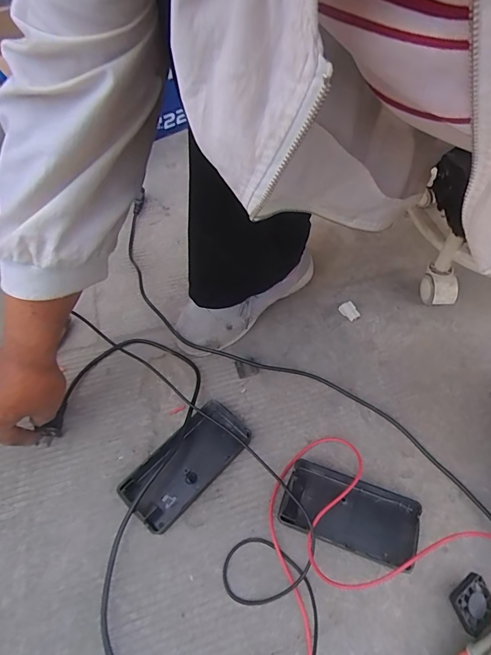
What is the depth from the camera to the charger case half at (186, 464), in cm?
45.2
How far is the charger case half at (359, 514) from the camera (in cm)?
42.9
